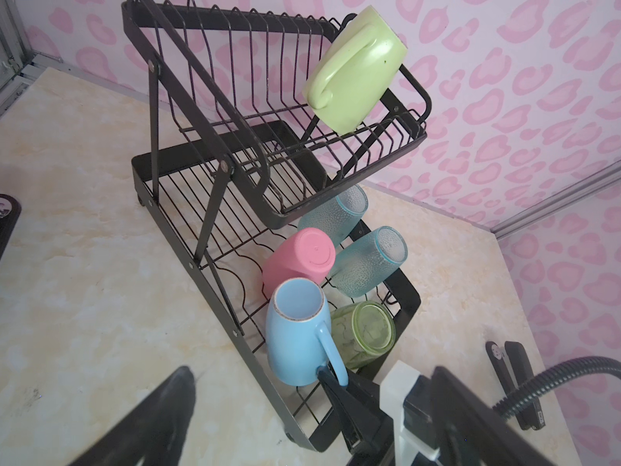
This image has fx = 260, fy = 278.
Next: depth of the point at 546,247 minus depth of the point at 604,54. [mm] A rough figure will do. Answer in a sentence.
Taking the point at 604,54 as the reference, the point at 546,247 is farther away by 298 millimeters.
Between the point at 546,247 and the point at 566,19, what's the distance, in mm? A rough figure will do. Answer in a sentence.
The distance from the point at 546,247 to the point at 566,19 is 553 millimeters.
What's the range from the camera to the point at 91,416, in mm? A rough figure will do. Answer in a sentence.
Measured from the camera, the point at 91,416 is 269 millimeters away.
